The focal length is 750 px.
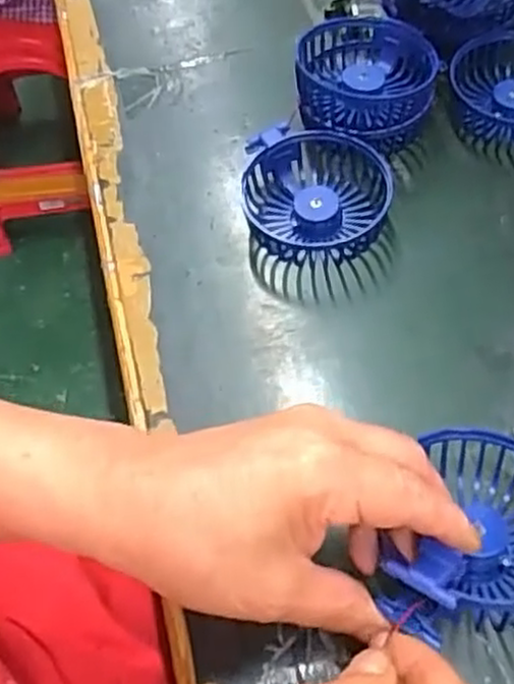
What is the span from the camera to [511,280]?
42.0 cm

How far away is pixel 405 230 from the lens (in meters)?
0.450

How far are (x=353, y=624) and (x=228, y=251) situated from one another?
0.750 ft

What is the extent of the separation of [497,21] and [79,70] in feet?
0.979

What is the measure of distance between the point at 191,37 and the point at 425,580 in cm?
42.7

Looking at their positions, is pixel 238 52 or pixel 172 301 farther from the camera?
pixel 238 52

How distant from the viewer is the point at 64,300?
4.261 ft

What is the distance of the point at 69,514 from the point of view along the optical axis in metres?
0.287

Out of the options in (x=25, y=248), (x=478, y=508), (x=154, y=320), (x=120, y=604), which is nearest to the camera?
(x=478, y=508)

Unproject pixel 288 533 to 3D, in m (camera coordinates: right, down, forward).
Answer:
(0.012, 0.067, 0.274)

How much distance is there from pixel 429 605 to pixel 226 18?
0.443m

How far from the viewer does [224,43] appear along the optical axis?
1.785ft

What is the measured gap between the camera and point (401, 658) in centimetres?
28.4

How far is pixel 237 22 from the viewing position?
21.82 inches

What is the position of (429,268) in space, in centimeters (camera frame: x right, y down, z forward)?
(10.1, -4.3, 43.2)

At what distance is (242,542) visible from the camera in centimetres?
27.2

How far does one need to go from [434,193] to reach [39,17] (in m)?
0.743

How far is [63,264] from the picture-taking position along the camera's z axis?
1.301m

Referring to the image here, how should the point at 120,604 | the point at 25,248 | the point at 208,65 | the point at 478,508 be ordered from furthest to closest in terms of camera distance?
the point at 25,248
the point at 208,65
the point at 120,604
the point at 478,508

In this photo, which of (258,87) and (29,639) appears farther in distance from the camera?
(258,87)

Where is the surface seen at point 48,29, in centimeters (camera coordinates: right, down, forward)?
(-28.2, -42.3, 99.4)

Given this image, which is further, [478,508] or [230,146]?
[230,146]

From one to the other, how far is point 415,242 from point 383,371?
8.8cm
